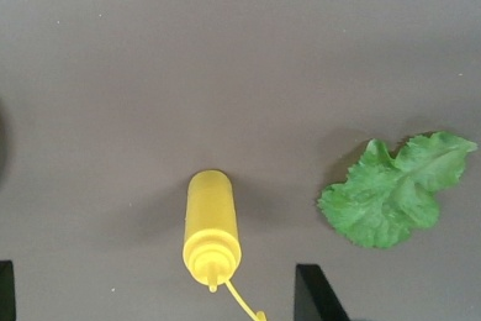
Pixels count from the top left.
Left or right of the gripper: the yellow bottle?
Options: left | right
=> right
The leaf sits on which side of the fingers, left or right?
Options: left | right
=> right
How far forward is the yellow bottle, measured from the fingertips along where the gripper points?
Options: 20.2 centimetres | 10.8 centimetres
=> 20.2 centimetres
